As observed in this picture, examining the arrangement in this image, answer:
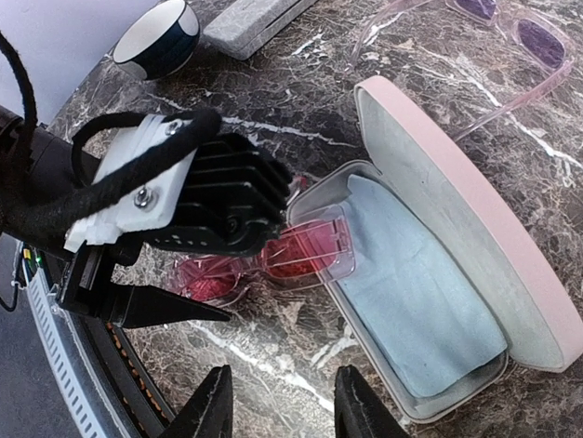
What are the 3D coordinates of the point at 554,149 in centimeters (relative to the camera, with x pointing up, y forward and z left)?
(5.0, 17.3, -19.1)

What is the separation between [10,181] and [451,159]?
0.183 meters

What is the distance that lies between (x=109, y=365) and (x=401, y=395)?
9.65 inches

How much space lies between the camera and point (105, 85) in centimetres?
42.4

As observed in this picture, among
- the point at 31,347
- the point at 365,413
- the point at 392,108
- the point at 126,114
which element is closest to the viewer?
the point at 365,413

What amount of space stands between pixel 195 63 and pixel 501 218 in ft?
1.180

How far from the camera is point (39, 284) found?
310mm

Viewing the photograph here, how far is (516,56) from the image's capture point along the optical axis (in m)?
0.206

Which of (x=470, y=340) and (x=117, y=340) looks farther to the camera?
(x=117, y=340)

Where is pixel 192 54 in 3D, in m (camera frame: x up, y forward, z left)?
(0.208, 0.353, 0.123)

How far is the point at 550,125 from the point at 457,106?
0.255 feet

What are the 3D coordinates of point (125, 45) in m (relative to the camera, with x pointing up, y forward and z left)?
(0.213, 0.313, 0.202)

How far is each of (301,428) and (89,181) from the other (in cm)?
18.6

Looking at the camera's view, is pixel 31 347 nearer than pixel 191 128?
No

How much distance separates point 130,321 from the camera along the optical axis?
124 millimetres

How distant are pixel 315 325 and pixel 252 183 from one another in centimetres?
13.5

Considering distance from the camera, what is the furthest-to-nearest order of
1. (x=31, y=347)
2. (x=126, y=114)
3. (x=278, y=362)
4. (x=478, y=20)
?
1. (x=31, y=347)
2. (x=478, y=20)
3. (x=278, y=362)
4. (x=126, y=114)

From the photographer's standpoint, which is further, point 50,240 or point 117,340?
point 117,340

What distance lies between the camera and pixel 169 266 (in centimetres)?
24.9

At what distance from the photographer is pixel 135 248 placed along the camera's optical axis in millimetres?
132

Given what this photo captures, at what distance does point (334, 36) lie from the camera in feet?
0.915

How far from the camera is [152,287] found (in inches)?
5.40

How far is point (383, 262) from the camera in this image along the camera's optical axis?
0.190 m
